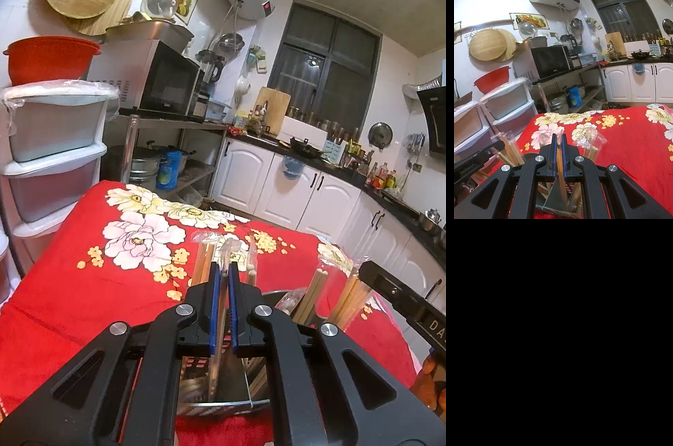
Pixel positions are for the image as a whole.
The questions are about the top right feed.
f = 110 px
From where the picture was taken, the holder at pixel (552, 201) is about 0.133 m away.
The camera is separated from the spot at (478, 134) by 0.468 m.
From the lens, the spot at (482, 159) is about 0.103 m away.
Seen from the camera, the spot at (649, 131) lies at a depth of 0.283 m.
The z-distance from the camera to the spot at (474, 90) is 0.668 m.
Looking through the camera, the spot at (616, 172) is about 0.061 m away.
